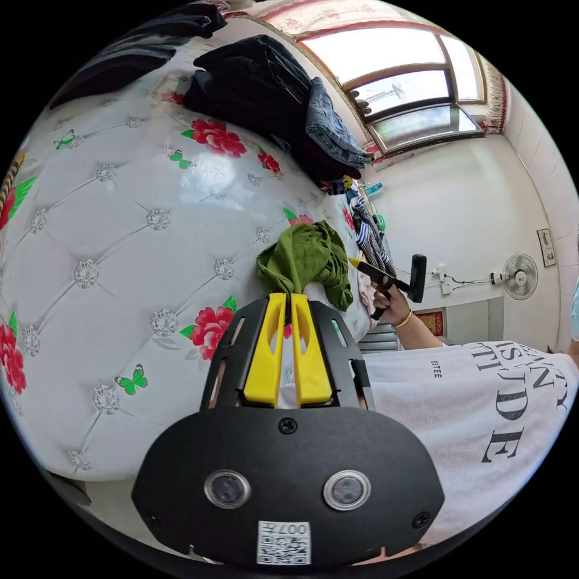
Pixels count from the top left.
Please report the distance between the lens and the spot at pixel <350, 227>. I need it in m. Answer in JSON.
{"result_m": 0.915}
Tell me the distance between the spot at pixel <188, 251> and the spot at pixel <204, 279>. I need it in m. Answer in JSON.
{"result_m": 0.051}
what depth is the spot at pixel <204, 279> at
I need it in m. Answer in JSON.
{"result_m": 0.240}
